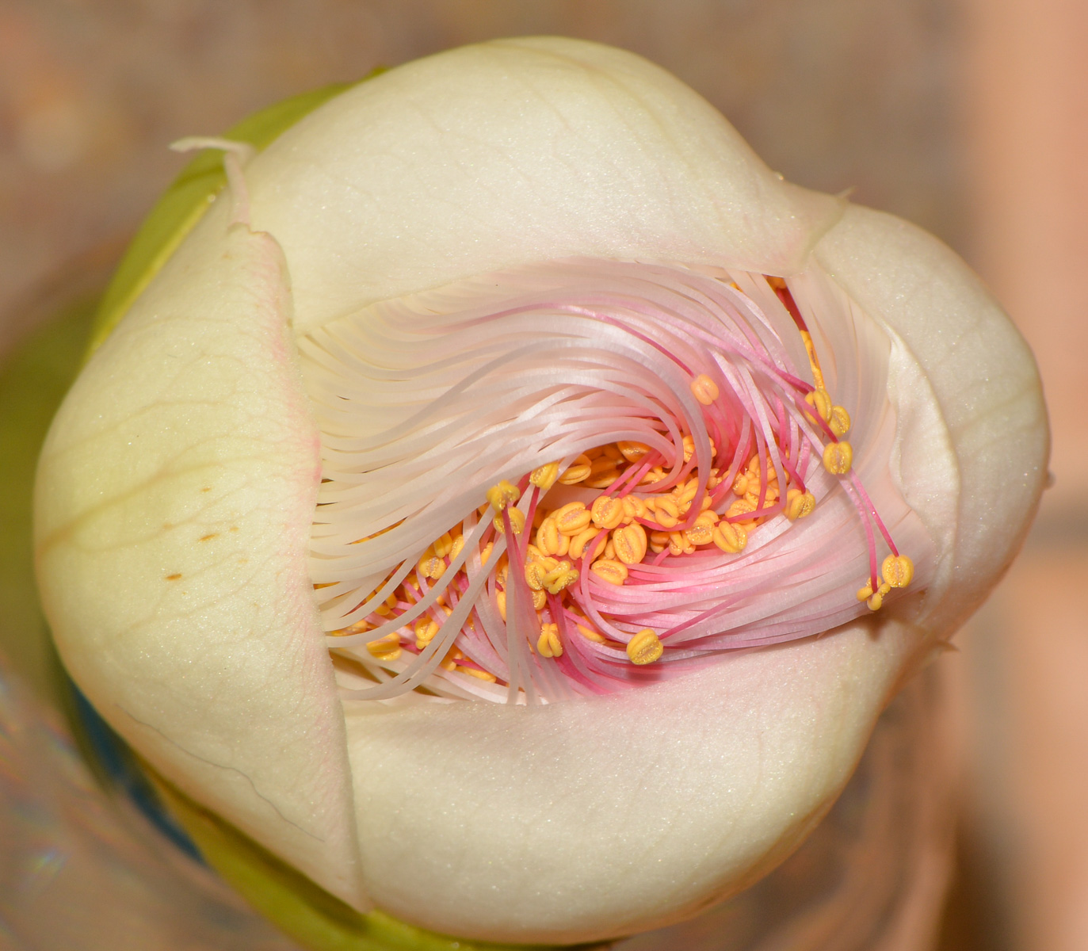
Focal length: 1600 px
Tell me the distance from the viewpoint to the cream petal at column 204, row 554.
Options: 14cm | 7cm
7cm
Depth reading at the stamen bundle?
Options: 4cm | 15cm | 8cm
8cm
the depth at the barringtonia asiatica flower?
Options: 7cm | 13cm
7cm
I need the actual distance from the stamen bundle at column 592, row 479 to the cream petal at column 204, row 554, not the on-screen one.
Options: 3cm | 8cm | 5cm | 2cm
2cm
